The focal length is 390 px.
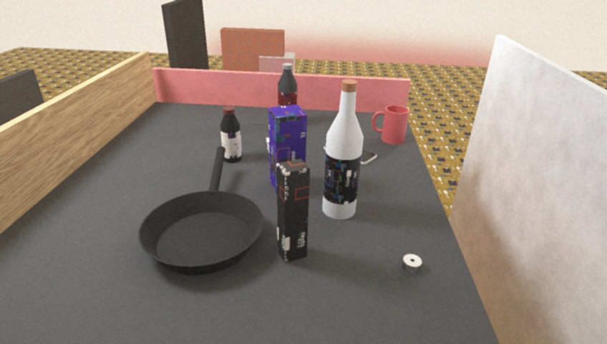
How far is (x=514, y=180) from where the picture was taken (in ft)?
3.638

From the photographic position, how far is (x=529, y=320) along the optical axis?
98.9 centimetres

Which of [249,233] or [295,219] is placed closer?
[295,219]

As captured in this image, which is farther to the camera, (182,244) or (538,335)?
(538,335)

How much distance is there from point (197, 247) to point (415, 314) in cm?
42.2

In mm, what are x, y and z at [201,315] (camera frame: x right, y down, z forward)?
(-166, 234, 632)

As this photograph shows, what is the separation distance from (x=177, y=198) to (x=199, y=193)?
48mm

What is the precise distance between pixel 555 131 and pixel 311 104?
823mm

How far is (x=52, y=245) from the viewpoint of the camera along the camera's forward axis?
2.523ft

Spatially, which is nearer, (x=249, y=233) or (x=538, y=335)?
(x=249, y=233)

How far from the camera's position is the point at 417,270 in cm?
72.6

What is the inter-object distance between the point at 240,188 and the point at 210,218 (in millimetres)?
140

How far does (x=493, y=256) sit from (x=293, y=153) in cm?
75.7

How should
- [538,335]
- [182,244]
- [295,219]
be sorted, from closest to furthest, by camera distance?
1. [295,219]
2. [182,244]
3. [538,335]

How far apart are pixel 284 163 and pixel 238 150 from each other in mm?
425

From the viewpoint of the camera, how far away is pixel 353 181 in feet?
2.709

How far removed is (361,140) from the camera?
0.786m

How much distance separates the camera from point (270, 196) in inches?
36.89

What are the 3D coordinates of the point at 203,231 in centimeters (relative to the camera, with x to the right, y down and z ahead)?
(-20.9, 12.4, 81.2)

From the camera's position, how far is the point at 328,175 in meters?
0.828

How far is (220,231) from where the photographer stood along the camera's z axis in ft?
2.662

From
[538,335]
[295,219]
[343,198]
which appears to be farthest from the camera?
[538,335]

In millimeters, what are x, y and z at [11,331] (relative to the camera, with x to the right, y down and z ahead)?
(-450, 245, 598)
